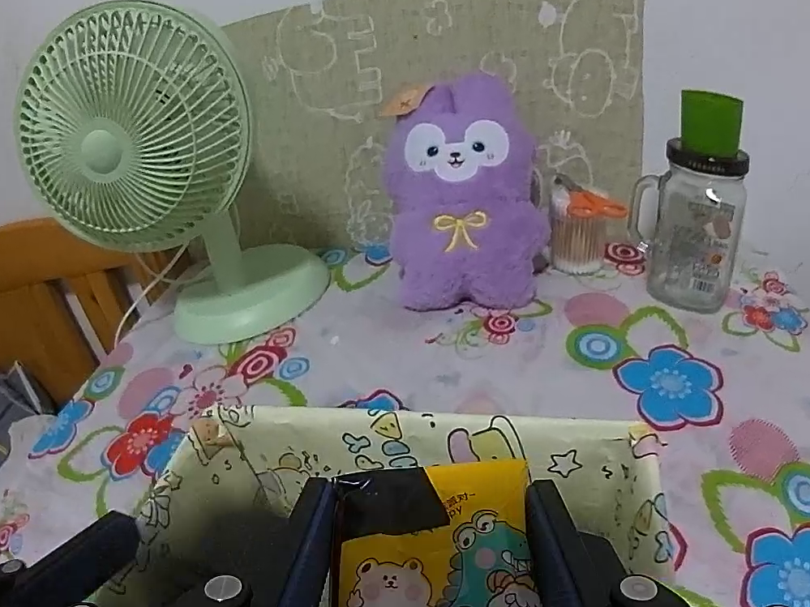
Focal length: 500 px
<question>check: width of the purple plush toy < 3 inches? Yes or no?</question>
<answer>no</answer>
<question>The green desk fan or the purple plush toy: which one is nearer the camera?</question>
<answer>green desk fan</answer>
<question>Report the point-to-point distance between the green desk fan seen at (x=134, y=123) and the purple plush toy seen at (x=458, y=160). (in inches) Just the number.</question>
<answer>10.2</answer>
